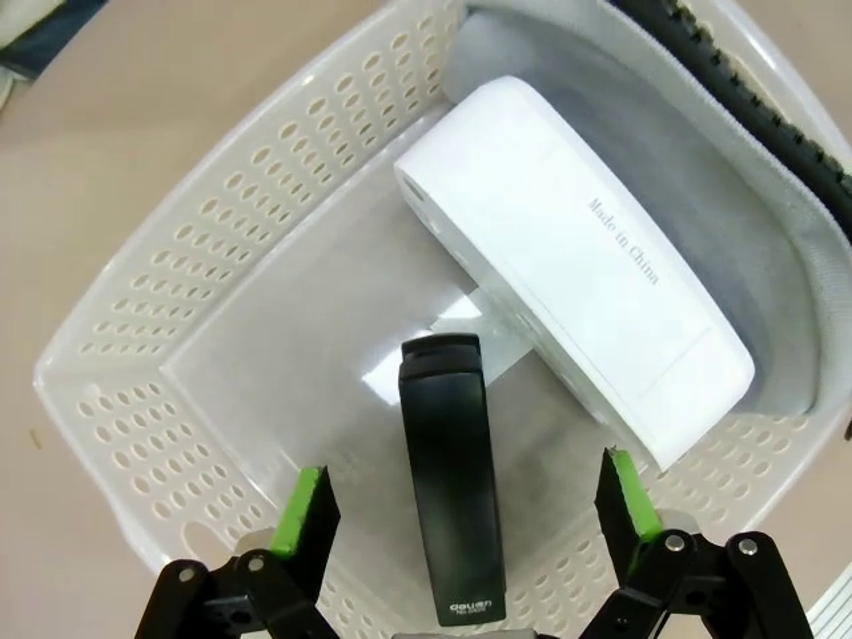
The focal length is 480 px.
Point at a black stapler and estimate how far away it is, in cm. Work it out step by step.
Position in the image: (450, 493)
Edges: (413, 484), (493, 475)
Apparent size = √((493 − 413)² + (484 − 475)²) = 81 px
Real size ≈ 2.8 cm
Distance from the camera = focal length × real size ÷ apparent size = 480 × 2.8 ÷ 81 = 16.6 cm
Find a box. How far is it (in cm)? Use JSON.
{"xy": [573, 305], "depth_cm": 13.6}
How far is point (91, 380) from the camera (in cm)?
15.8
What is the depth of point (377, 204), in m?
0.206
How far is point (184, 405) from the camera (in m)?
0.206
